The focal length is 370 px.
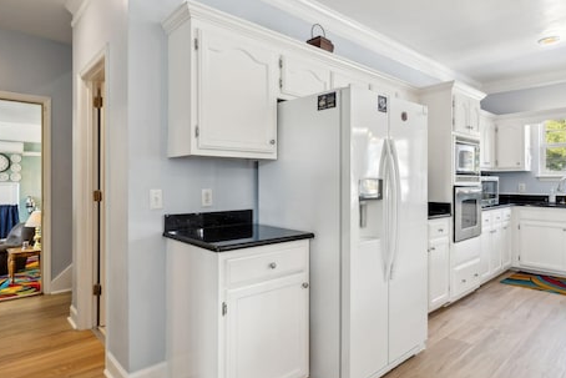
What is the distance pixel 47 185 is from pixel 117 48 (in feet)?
7.52

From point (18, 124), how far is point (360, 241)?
8.06 m

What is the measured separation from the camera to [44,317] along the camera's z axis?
3.33 metres

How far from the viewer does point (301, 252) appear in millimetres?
2144

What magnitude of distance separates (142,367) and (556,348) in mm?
2861

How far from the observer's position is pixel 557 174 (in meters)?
5.11

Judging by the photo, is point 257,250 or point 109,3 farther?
point 109,3

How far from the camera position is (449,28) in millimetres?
3629

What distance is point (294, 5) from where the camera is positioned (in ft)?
9.72

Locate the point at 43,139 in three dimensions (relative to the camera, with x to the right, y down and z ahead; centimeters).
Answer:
(-252, -53, 383)

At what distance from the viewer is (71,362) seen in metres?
2.54

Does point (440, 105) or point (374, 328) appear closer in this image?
point (374, 328)

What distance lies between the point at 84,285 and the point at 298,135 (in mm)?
2187

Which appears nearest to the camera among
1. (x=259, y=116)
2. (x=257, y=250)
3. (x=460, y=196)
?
(x=257, y=250)

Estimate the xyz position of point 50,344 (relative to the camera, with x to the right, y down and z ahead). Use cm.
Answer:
(-174, 116, 279)

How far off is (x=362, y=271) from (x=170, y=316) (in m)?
1.17

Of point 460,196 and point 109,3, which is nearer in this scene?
point 109,3

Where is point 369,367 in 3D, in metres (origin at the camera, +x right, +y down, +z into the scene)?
(0.51, 1.05, 2.21)

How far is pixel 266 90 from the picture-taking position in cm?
236

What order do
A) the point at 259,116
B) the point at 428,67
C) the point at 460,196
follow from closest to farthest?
the point at 259,116 < the point at 460,196 < the point at 428,67

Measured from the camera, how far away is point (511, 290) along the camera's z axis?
163 inches

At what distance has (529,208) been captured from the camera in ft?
15.7

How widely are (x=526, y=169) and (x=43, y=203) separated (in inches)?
240
